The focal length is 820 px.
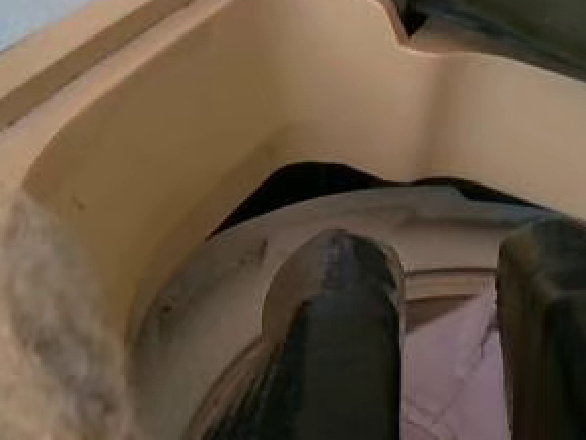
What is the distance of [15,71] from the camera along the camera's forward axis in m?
0.243

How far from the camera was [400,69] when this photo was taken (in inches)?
14.47

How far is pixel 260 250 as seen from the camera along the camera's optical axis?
35.8cm

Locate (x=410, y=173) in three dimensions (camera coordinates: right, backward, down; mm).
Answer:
(58, -396, -23)

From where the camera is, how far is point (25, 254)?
7.33 inches

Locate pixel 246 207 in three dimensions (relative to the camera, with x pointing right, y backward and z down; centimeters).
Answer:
(-2.0, -38.4, -0.6)

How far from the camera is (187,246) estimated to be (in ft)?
1.068

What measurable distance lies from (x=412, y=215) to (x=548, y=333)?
0.322 meters

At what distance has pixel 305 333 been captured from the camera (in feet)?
0.233

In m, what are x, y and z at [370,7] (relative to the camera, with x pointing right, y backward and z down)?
(0.034, -0.354, -0.092)

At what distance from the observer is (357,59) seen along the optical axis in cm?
36.8

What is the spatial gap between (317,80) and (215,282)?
0.104 meters

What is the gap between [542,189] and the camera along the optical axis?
0.387 meters

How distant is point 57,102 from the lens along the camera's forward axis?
0.816 ft

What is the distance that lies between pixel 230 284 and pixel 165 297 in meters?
0.029
